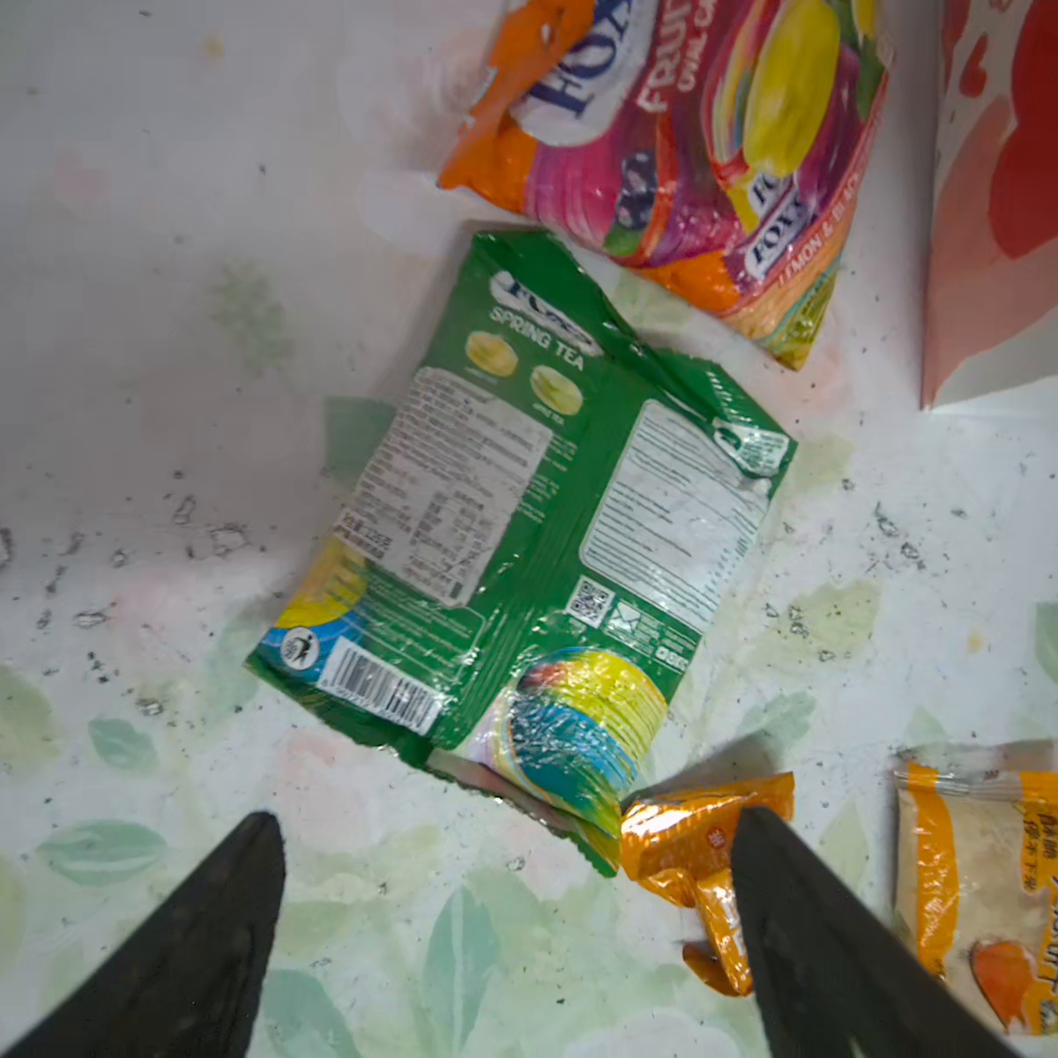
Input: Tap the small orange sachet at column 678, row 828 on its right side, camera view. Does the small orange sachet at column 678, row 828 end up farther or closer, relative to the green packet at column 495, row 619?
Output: closer
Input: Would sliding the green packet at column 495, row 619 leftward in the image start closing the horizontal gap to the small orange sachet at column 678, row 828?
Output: no
